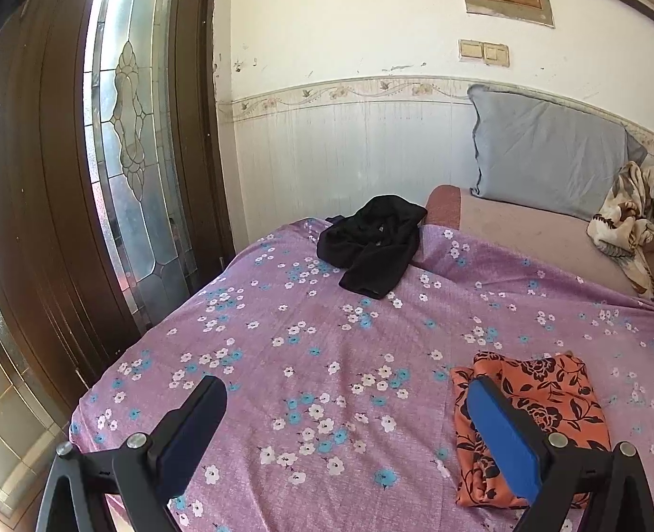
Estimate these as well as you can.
- pixel 438,236 depth: 71.7 centimetres
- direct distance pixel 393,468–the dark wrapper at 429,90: not in this picture
